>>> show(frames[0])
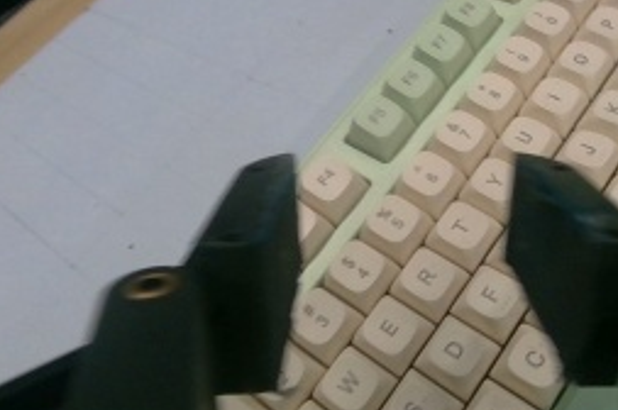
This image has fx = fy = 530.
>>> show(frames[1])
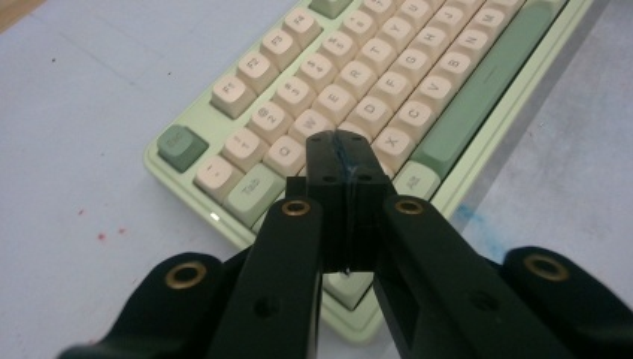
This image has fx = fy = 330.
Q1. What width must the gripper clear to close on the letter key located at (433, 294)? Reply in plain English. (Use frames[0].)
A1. Just about 0.6 inches.

